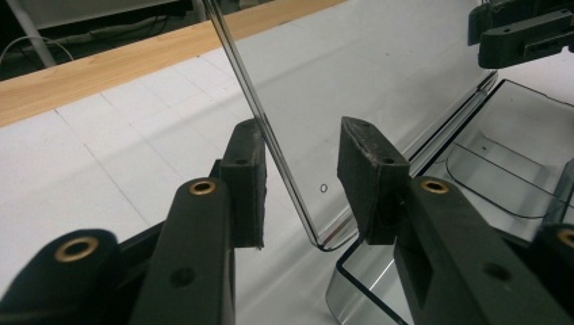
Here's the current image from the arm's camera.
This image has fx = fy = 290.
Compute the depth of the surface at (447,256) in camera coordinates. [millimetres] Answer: 55 mm
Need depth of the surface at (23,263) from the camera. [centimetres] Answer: 13.7 cm
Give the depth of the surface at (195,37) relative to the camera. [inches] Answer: 13.2 in
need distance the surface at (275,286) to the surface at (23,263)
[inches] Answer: 4.7 in
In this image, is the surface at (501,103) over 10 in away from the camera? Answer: No
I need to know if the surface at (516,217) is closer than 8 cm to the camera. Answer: No
